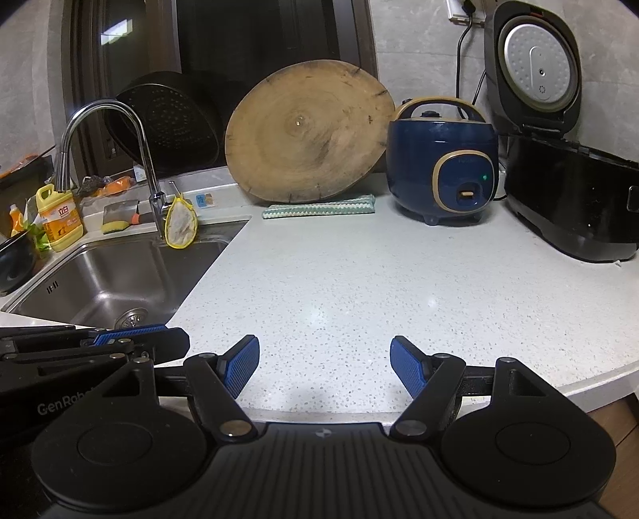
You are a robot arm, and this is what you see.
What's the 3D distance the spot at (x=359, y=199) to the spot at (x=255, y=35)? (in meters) Around 0.533 m.
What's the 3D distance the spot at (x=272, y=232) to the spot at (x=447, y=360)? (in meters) Around 0.478 m.
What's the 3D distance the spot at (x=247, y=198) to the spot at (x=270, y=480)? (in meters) Around 0.732 m.
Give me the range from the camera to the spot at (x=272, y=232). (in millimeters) Around 538 mm.
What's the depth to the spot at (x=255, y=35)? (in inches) Around 23.4 in.
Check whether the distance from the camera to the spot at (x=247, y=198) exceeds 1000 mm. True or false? False.
